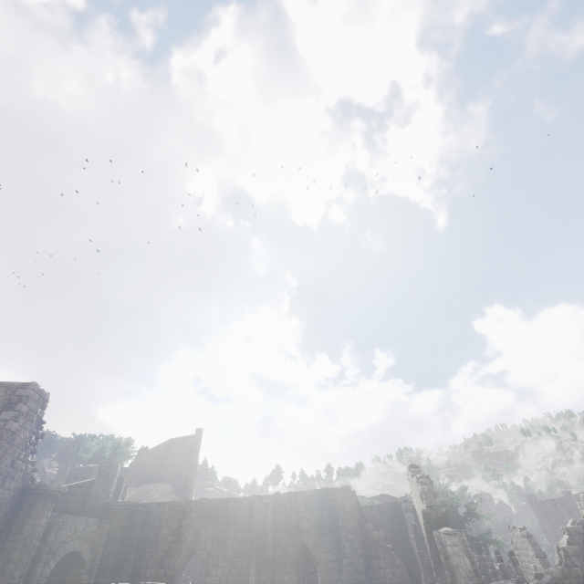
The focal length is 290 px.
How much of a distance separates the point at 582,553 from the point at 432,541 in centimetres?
1112

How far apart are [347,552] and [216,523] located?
890 cm

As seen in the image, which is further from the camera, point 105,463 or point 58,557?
point 105,463

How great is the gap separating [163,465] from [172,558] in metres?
37.0

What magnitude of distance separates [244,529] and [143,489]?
35418 mm

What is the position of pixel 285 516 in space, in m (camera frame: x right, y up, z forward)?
(-0.45, -14.95, 19.41)

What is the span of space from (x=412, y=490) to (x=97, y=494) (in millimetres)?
21918

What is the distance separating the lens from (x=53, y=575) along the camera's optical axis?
17812mm

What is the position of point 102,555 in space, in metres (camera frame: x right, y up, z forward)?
(-12.43, -17.28, 19.17)

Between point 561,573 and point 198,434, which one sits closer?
point 561,573

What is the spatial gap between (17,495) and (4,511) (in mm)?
863

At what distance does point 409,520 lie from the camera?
22.0 m

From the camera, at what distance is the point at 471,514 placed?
130 ft

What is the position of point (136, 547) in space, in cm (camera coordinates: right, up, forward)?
(-1065, -1752, 1998)

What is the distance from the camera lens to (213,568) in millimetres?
18484

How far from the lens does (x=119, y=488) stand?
2575 centimetres

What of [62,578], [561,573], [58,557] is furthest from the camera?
[62,578]

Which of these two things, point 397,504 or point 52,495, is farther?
point 397,504

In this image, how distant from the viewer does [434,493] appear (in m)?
12.4

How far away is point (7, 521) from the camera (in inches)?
583

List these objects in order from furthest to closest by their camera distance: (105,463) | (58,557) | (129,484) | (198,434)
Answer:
(198,434) > (129,484) > (105,463) > (58,557)

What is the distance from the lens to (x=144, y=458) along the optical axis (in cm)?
5041

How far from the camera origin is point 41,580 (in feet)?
50.1
